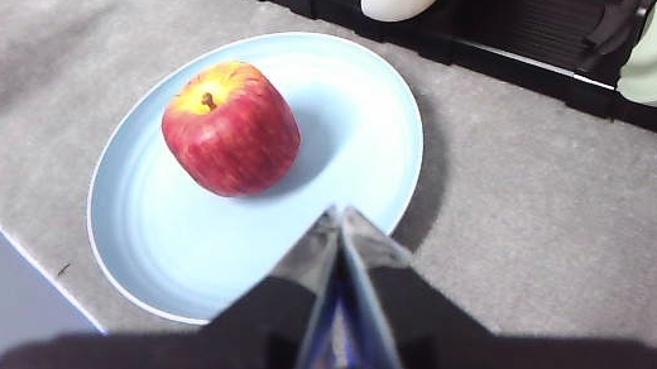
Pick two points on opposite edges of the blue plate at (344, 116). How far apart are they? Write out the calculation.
True span ≈ 20.1 cm
Opposite edges: (90, 243), (409, 89)
Span in pixels = sqrt((409 - 90)^2 + (243 - 89)^2) = 354 px
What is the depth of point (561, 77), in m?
0.329
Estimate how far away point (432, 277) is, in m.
0.290
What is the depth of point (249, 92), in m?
0.302
